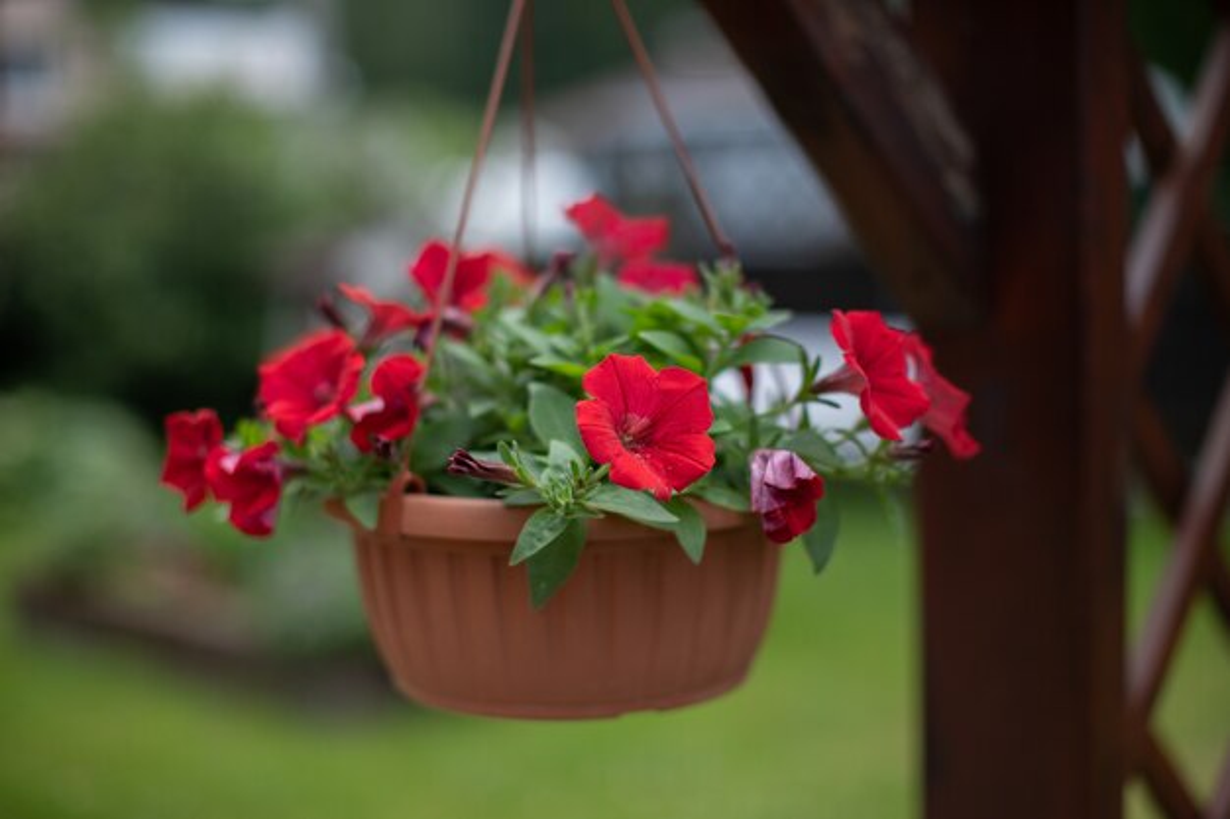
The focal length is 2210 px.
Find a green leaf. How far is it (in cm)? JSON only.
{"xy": [631, 505], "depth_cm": 119.2}
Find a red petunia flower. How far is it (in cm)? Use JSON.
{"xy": [647, 425], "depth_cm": 120.5}
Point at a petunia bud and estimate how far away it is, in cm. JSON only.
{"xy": [784, 493], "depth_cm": 123.5}
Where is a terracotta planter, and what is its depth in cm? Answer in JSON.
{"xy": [580, 633], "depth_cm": 128.9}
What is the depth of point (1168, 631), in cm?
165.5
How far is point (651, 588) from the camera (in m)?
1.295
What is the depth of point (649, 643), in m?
1.306
